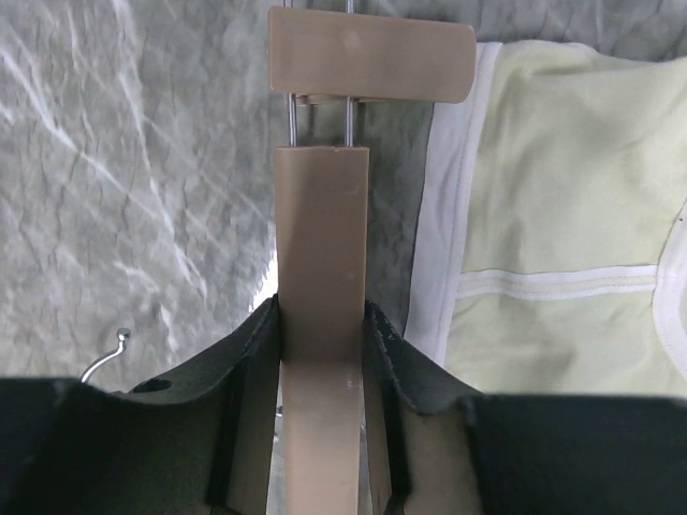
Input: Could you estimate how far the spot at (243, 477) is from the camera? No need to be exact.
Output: 7 centimetres
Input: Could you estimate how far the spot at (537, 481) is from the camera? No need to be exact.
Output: 3 centimetres
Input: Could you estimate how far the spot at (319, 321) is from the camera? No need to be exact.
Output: 13 centimetres
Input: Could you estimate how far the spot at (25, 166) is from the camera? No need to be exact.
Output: 15 centimetres
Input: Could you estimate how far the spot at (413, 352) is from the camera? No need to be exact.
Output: 9 centimetres
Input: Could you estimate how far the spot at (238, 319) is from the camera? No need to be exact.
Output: 16 centimetres
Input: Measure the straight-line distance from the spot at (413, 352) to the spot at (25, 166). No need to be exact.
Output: 15 centimetres
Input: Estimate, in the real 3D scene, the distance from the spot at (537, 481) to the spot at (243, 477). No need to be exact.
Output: 5 centimetres
